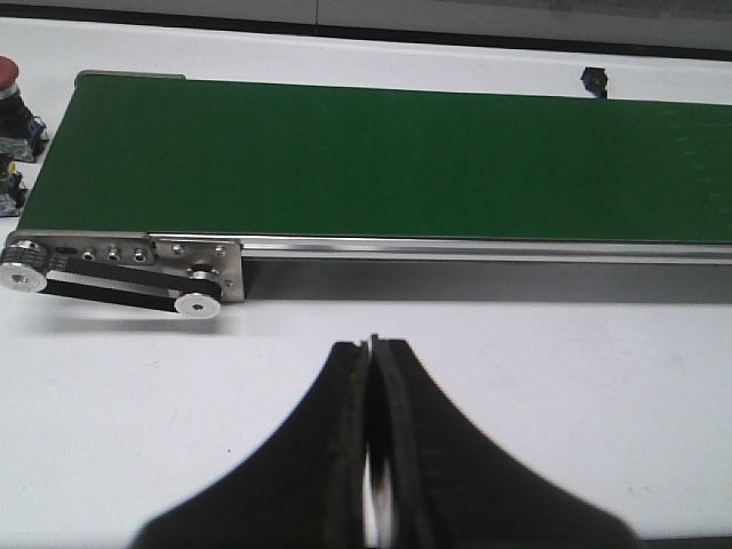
**What is the depth value of the white table at column 572, row 376? Give it in mm. Tell me briefly.**
383 mm from the camera.

**How far is the point at column 300, row 243 from me, looking through this camera? Give it in mm. Tell me briefly.**
It's roughly 346 mm from the lens.

**Is the point at column 475, row 162 less than 920 mm away from where the picture was taken?**
yes

